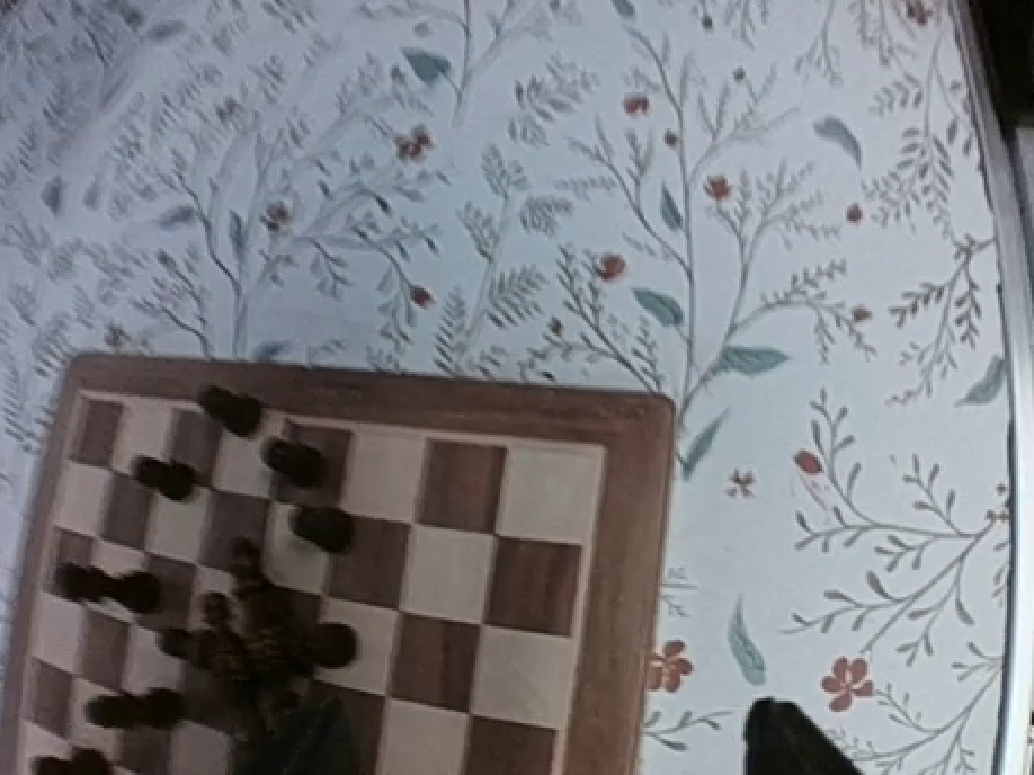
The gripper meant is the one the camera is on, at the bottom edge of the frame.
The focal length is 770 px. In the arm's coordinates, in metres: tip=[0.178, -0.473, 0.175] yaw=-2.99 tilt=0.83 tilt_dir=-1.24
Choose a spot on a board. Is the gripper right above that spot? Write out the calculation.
Board: at (496, 586)
Going straight down, the gripper lands at: (640, 680)
Gap right in the picture ≈ -0.047 m
Gap up in the picture ≈ 0.031 m
Picture right, in the arm's axes = (cos(yaw), sin(yaw)) = (cos(-2.99), sin(-2.99)) = (-0.989, -0.151)
Picture up, in the arm's axes = (-sin(yaw), cos(yaw)) = (0.151, -0.989)
Move = gap right × picture right + gap up × picture up = -0.047 × (-0.989, -0.151) + 0.031 × (0.151, -0.989) = (0.051, -0.024) m
Target = tip + move = (0.178, -0.473) + (0.051, -0.024) = (0.229, -0.497) m
Length of the move = √(0.051² + (-0.024)²) = 0.056 m
Lined up (within 0.02 m)? 0.056 ≥ 0.02, so no
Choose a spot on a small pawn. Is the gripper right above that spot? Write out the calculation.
Small pawn: at (235, 413)
Going straight down, the gripper lands at: (640, 680)
Gap right in the picture ≈ -0.148 m
Gap up in the picture ≈ 0.093 m
Picture right, in the arm's axes = (cos(yaw), sin(yaw)) = (cos(-2.99), sin(-2.99)) = (-0.989, -0.151)
Picture up, in the arm's axes = (-sin(yaw), cos(yaw)) = (0.151, -0.989)
Move = gap right × picture right + gap up × picture up = -0.148 × (-0.989, -0.151) + 0.093 × (0.151, -0.989) = (0.160, -0.070) m
Target = tip + move = (0.178, -0.473) + (0.160, -0.070) = (0.338, -0.543) m
Length of the move = √(0.160² + (-0.070)²) = 0.175 m
Lined up (within 0.02 m)? 0.175 ≥ 0.02, so no
